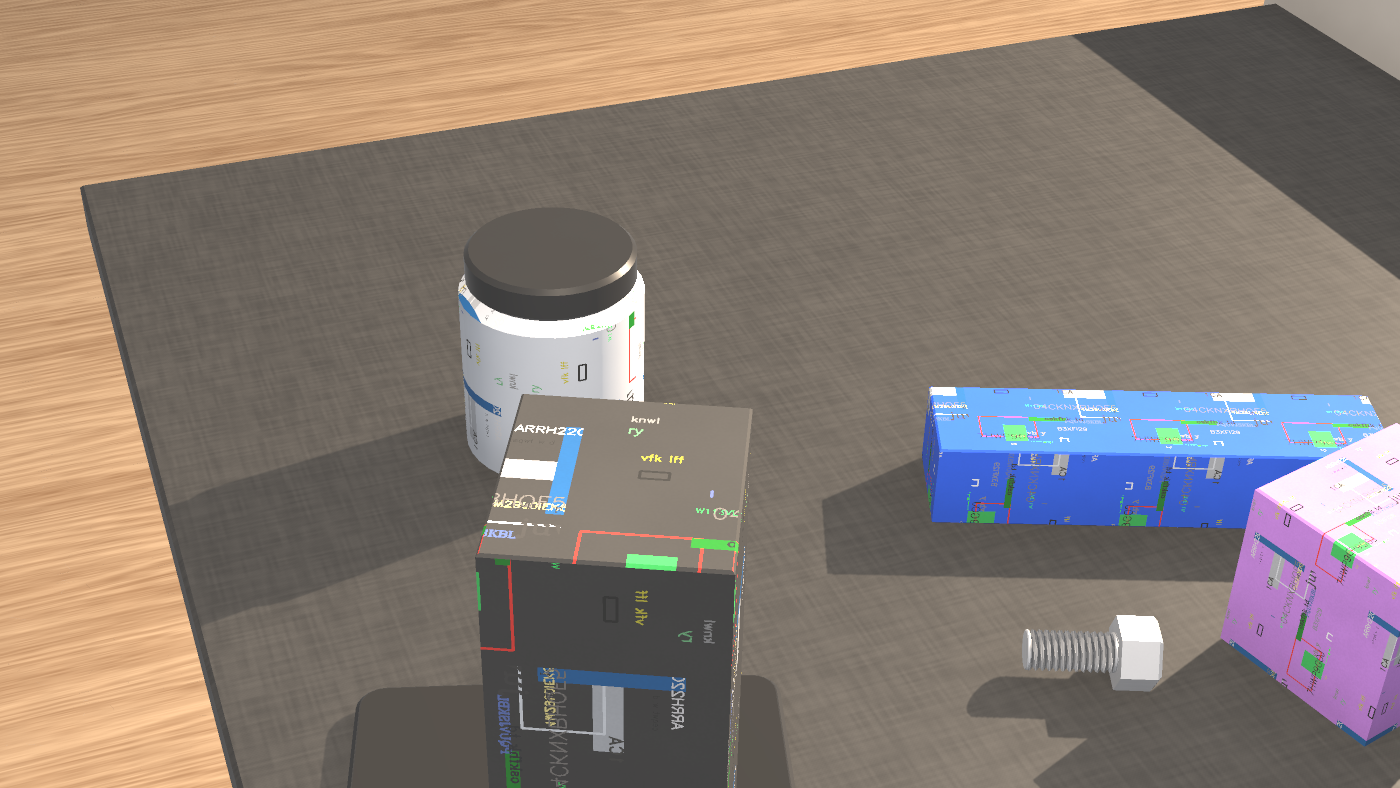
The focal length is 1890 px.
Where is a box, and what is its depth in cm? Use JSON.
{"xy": [1123, 453], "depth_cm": 77.7}
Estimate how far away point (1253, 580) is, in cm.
71.5
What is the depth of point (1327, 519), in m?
0.684
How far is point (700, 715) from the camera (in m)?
0.493
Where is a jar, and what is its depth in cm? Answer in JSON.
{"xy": [547, 318], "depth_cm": 76.2}
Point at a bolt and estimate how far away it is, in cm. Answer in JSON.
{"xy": [1108, 651], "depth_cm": 70.9}
